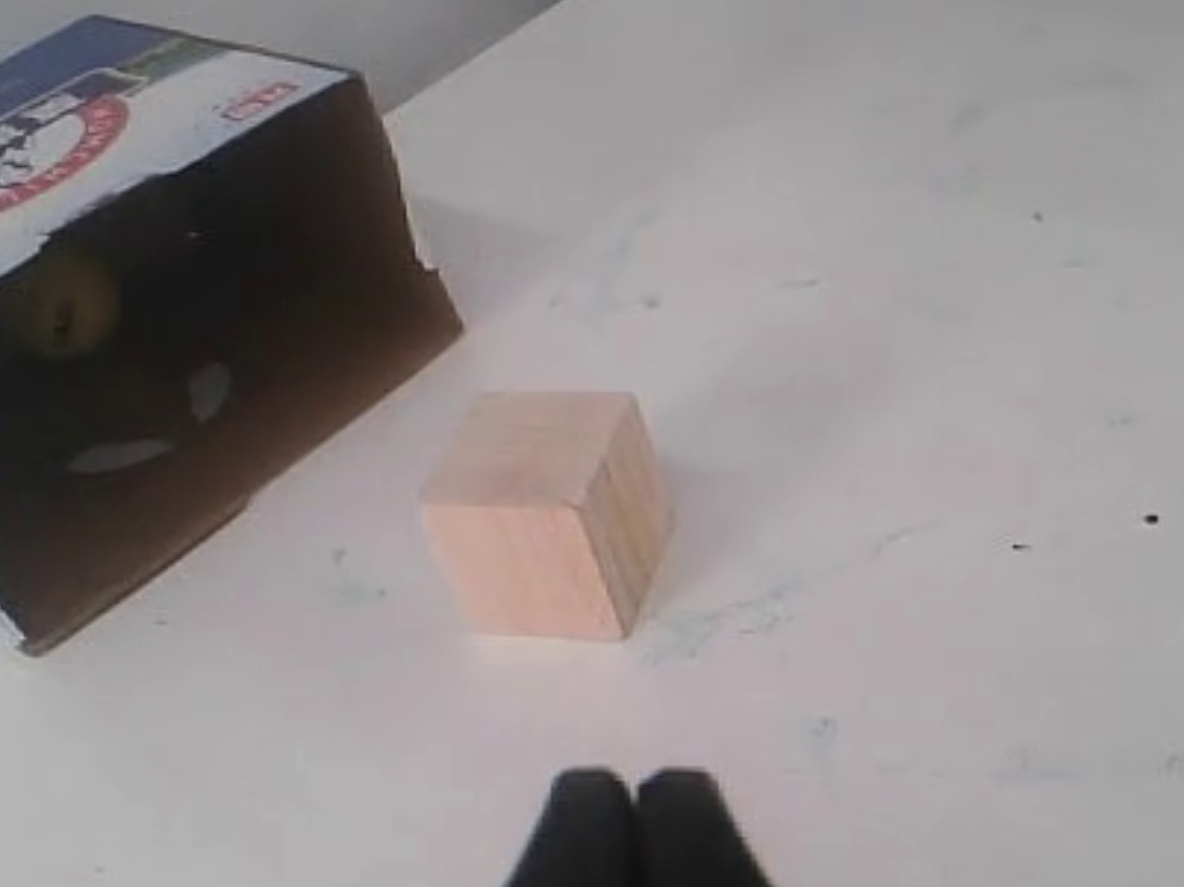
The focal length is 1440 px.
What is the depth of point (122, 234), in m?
0.53
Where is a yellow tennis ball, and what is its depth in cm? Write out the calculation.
Position in the image: (57, 302)
Endpoints: (12, 342), (110, 271)
Size in pixels = √((110 - 12)² + (342 - 271)²) = 121 px
Actual size ≈ 4.3 cm
Depth = focal length × actual size / size in pixels = 1440 × 4.3 / 121 = 51.2 cm
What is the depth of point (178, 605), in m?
0.56
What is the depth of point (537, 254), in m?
0.71
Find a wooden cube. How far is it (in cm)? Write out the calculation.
Position in the image: (546, 496)
Endpoints: (546, 396), (546, 635)
Size in pixels = 635 - 396 = 239 px
Actual size ≈ 8.0 cm
Depth = focal length × actual size / size in pixels = 1440 × 8.0 / 239 = 48.2 cm
